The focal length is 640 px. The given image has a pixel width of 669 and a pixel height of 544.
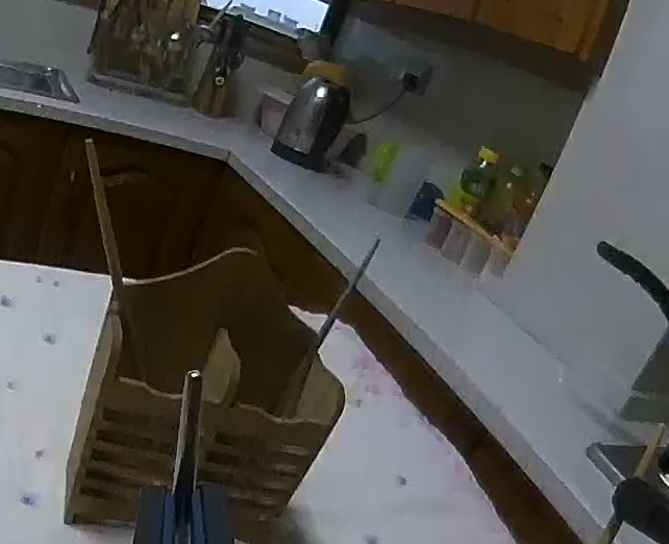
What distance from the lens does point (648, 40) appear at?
97.1 cm

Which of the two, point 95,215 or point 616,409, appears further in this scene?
point 95,215

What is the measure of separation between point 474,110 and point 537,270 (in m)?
0.661

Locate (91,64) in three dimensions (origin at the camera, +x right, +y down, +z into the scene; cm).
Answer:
(-60.6, -55.9, 153.6)

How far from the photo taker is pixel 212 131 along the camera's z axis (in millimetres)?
1554

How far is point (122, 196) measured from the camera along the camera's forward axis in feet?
4.508

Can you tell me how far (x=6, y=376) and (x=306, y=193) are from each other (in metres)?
0.918

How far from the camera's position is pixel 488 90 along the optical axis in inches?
63.15

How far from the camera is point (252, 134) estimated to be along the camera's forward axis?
171.4 centimetres

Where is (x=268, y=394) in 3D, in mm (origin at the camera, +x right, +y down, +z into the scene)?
(-46, 87, 449)

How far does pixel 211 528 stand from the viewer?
97 millimetres

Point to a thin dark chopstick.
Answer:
(188, 430)

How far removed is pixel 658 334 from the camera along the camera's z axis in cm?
90.3

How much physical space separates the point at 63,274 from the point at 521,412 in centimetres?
57.3

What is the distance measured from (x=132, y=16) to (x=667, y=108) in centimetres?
128.3

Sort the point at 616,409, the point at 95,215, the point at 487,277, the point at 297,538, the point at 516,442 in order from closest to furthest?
the point at 297,538, the point at 516,442, the point at 616,409, the point at 487,277, the point at 95,215

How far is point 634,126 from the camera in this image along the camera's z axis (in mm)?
988

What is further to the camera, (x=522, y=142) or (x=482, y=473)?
(x=522, y=142)
